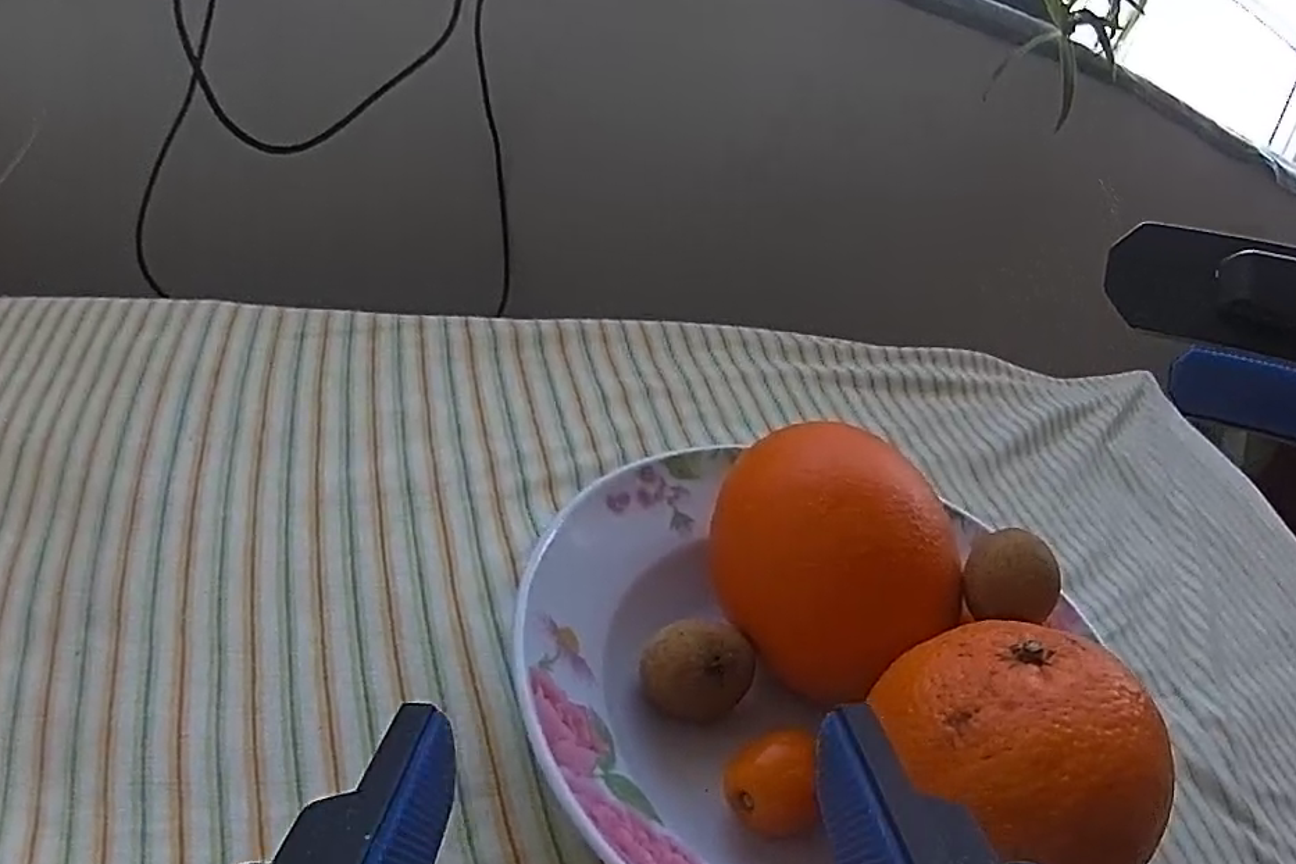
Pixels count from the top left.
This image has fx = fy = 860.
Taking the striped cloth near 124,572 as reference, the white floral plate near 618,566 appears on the right side in the photo.
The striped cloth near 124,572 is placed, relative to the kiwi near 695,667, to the left in this shot.
